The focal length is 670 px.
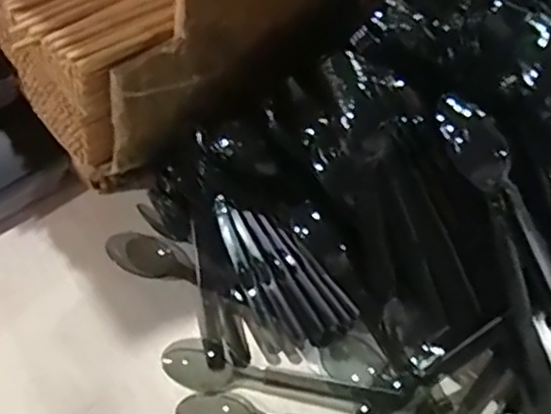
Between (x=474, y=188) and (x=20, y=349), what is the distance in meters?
0.311

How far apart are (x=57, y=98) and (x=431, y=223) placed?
255 mm

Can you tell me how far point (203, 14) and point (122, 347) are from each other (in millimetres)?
222

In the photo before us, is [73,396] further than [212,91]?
No

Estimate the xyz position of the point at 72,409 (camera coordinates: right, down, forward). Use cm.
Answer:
(-13.0, 12.9, 41.8)

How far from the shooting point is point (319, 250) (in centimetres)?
46.2

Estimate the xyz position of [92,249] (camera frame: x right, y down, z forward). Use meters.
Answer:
(-0.132, 0.031, 0.481)

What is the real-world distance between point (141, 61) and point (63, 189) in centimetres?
13.9

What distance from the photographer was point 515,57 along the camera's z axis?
0.420m

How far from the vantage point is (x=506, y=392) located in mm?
447

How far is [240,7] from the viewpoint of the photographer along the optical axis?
42.4 centimetres

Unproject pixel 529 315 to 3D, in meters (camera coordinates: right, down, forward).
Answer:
(0.157, 0.067, 0.422)

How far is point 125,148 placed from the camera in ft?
1.467

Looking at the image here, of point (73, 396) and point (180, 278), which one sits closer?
point (73, 396)

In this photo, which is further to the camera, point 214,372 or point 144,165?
point 144,165

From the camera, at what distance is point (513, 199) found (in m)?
0.411

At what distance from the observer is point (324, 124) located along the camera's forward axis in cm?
44.1

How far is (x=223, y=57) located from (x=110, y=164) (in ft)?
0.349

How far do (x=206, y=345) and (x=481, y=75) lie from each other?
24.6 cm

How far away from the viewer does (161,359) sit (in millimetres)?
442

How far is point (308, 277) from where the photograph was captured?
0.442m
